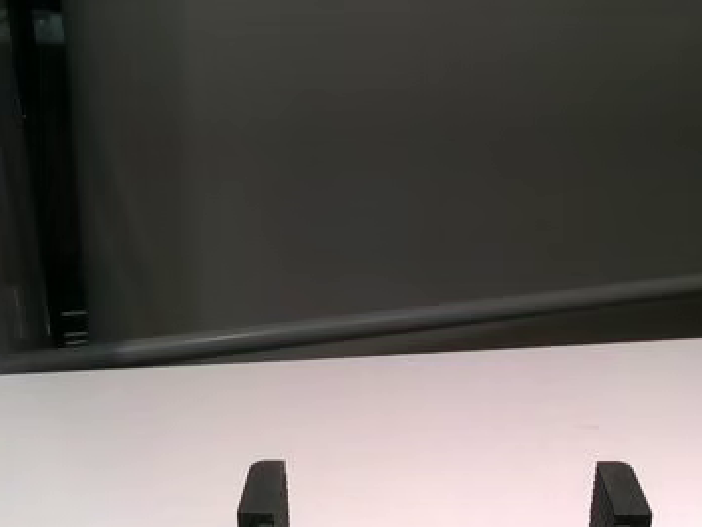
Question: what is distance of pixel <394, 215> to the camera
Use cm. Answer in a sentence.
Answer: From the viewpoint of this photo, pixel <394, 215> is 92.7cm away.

Question: i need the depth for pixel <436, 207>
Use cm. Answer in a sentence.
Answer: Judging by eye, pixel <436, 207> is 93.9cm from the camera.

Question: Along the optical axis, what's the offset from pixel <78, 24> to pixel <388, 287>? Use cm. Answer in a sentence.
Answer: The depth gap between pixel <78, 24> and the farther pixel <388, 287> is 18.9cm.

Question: How far is pixel <30, 42> from me, looking through this camera? Use cm. Answer in a sentence.
Answer: The distance between the lens and pixel <30, 42> is 78.0cm.

Question: camera to pixel <305, 215> distance pls
Use cm. Answer in a sentence.
Answer: The camera sees pixel <305, 215> at a depth of 89.2cm.

Question: What is the Euclidean distance between pixel <142, 374> and pixel <305, 215>? Use cm. Answer in a sentence.
Answer: The 3D distance between pixel <142, 374> and pixel <305, 215> comes to 48.2cm.

Question: the depth at pixel <142, 374>? Use cm. Answer in a sentence.
Answer: The picture puts pixel <142, 374> at a depth of 42.8cm.

